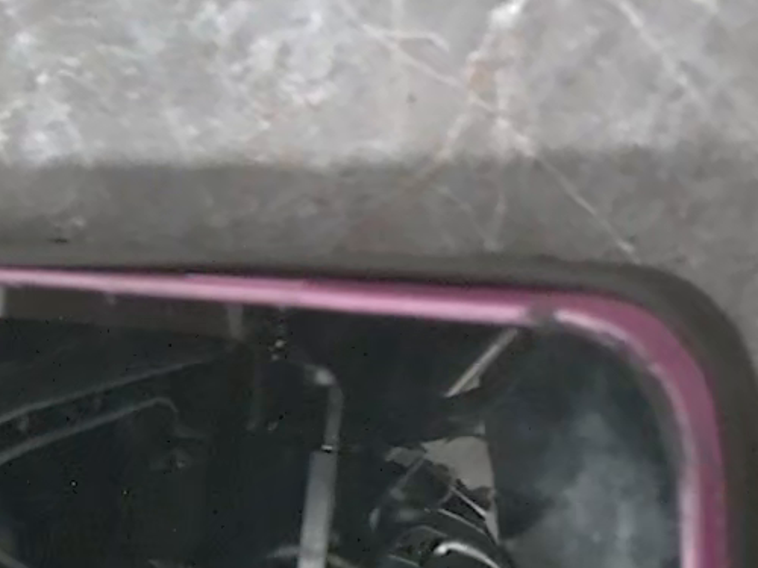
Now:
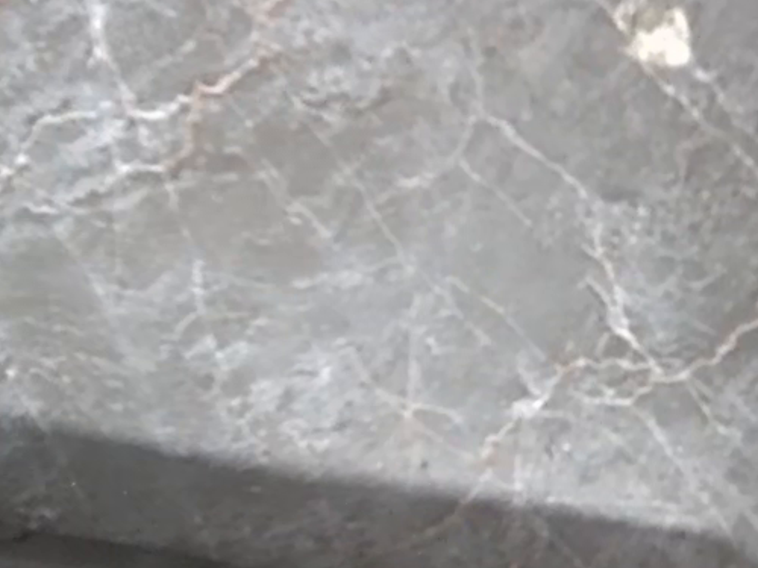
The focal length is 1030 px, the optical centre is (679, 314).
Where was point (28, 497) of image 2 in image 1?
[61, 210]
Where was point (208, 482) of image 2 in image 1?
[217, 161]
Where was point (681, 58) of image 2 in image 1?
out of view
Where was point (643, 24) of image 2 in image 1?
out of view
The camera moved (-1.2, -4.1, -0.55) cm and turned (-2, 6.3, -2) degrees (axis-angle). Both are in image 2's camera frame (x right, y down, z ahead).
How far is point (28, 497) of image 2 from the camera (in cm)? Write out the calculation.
In image 1: (61, 210)
Lens distortion: small, but non-square pixels can throw off triangulation
Depth ≈ 12.6 cm
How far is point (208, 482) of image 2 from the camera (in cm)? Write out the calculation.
In image 1: (217, 161)
Lens distortion: small, but non-square pixels can throw off triangulation
Depth ≈ 11.8 cm
